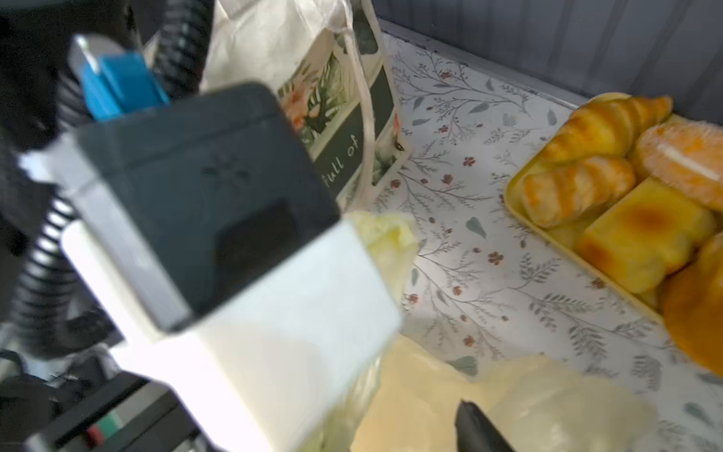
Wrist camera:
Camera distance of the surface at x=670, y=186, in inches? about 12.4 in
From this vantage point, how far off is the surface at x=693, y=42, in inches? about 13.8 in
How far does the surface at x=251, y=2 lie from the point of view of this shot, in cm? about 36.9 cm
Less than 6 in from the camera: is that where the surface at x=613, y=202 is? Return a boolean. false
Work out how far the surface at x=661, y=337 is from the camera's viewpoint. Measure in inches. about 12.1 in
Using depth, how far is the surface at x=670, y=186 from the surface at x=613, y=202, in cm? about 4.7 cm
